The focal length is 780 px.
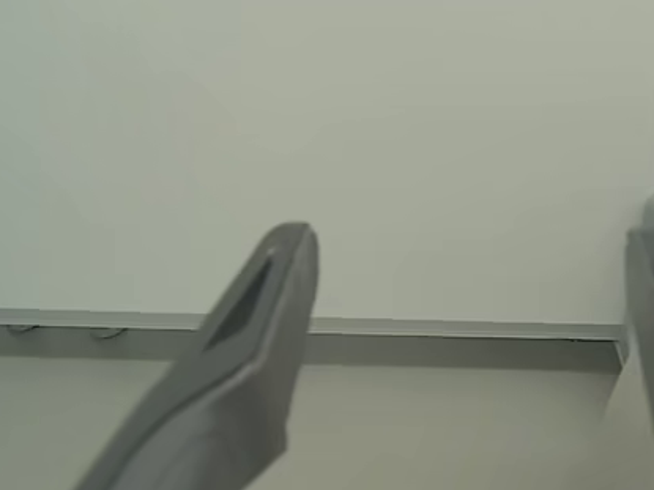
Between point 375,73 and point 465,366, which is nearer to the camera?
point 375,73

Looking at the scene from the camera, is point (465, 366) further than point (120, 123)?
Yes

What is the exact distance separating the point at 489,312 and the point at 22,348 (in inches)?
19.73

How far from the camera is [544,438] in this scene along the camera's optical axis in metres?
0.730

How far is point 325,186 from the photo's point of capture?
704mm

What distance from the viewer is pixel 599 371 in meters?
0.795

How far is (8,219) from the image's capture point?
763 millimetres

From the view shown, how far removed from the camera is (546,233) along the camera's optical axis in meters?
0.704

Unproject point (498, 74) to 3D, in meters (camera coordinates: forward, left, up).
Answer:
(0.626, -0.144, 0.142)

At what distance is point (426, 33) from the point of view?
0.616 metres

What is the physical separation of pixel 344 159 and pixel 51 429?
0.385 metres

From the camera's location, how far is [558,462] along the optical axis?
0.707 metres

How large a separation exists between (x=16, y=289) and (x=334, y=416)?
33.5 cm

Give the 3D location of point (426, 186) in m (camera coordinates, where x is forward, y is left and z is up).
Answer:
(0.691, -0.090, 0.053)

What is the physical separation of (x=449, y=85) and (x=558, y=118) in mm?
99

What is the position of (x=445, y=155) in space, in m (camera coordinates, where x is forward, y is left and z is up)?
(0.673, -0.105, 0.079)

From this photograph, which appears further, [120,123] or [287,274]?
[120,123]

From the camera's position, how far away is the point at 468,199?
693 mm

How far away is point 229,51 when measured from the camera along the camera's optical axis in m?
0.646

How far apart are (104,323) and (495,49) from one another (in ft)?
1.560

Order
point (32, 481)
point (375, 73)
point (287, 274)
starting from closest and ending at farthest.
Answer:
point (287, 274) < point (375, 73) < point (32, 481)

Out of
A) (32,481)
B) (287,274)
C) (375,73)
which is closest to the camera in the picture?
(287,274)

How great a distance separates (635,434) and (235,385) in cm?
38.8
